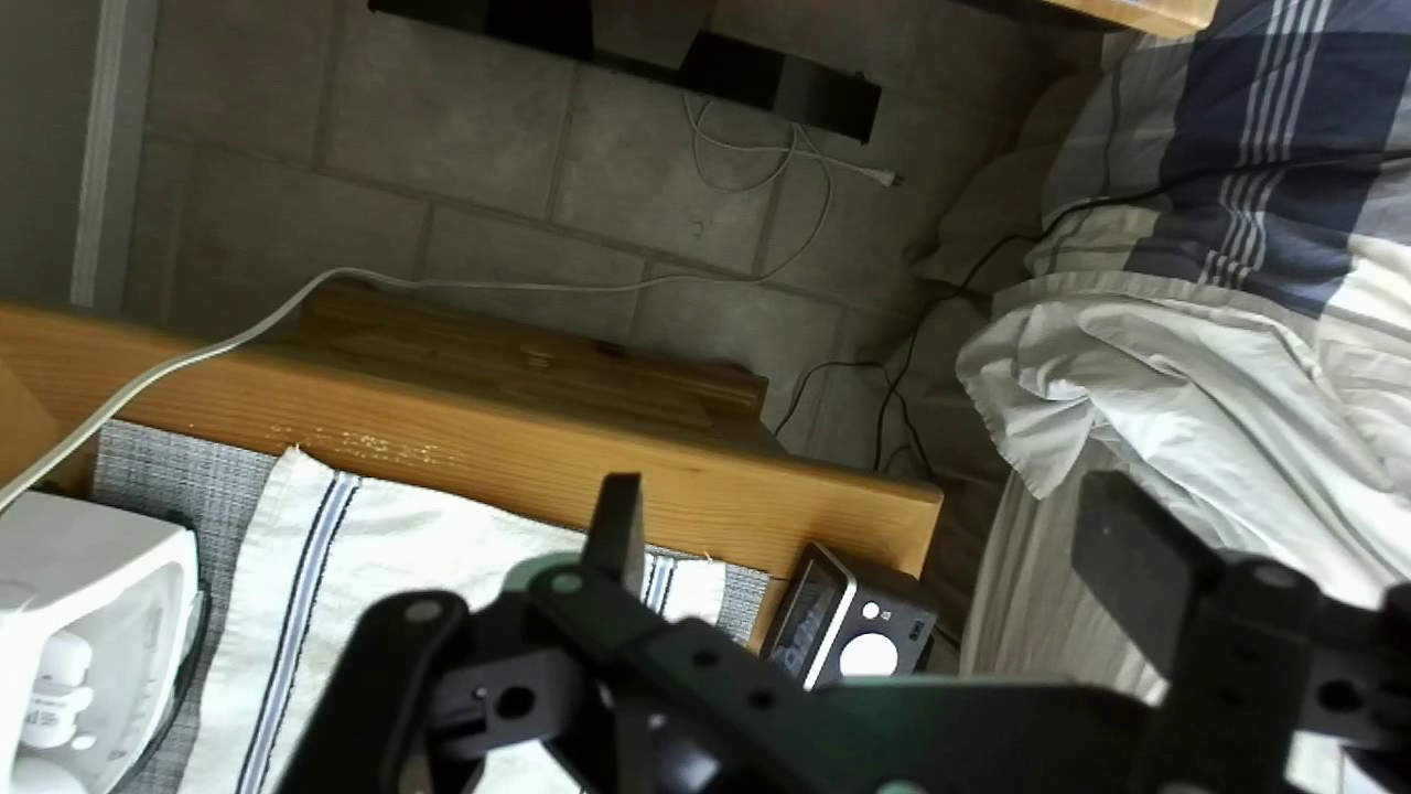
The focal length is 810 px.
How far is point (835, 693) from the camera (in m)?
0.095
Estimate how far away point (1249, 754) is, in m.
0.074
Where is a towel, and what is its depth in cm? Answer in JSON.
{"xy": [355, 538], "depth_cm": 54.2}
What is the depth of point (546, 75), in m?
1.094
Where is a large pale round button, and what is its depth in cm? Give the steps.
Pixel: (869, 652)
Edge pixels: (840, 655), (897, 653)
Apparent size = sqrt((897 - 840)^2 + (655 - 653)^2) = 57 px
Physical size ≈ 3.9 cm
Depth = focal length * physical size / apparent size = 810 * 3.9 / 57 = 55.4 cm
